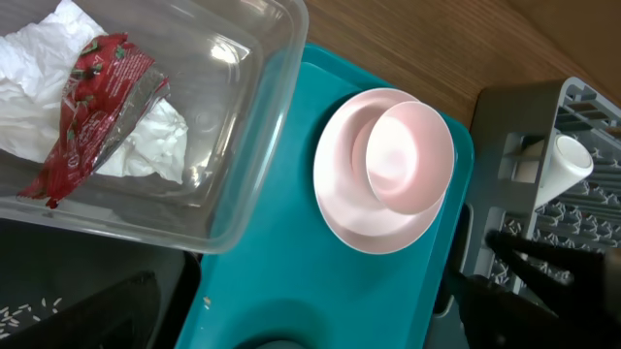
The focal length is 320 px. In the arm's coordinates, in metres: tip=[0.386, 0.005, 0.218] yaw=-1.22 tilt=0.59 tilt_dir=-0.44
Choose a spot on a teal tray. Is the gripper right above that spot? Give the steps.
Teal tray: at (320, 295)
Spot straight below the gripper: (228, 215)
Error right in the image ≈ 0.118 m
Error up in the image ≈ -0.116 m
Image right, in the arm's axes = (cos(yaw), sin(yaw)) = (cos(-1.22), sin(-1.22)) = (0.344, -0.939)
Image up, in the arm's axes = (-sin(yaw), cos(yaw)) = (0.939, 0.344)
Move = error right * image right + error up * image up = 0.118 * (0.344, -0.939) + (-0.116) * (0.939, 0.344) = (-0.068, -0.151) m
New position = tip + move = (0.386, 0.005) + (-0.068, -0.151) = (0.318, -0.146) m
Distance to move = sqrt((-0.068)^2 + (-0.151)^2) = 0.166 m
Lined up (within 0.02 m)? 0.166 >= 0.02, so no
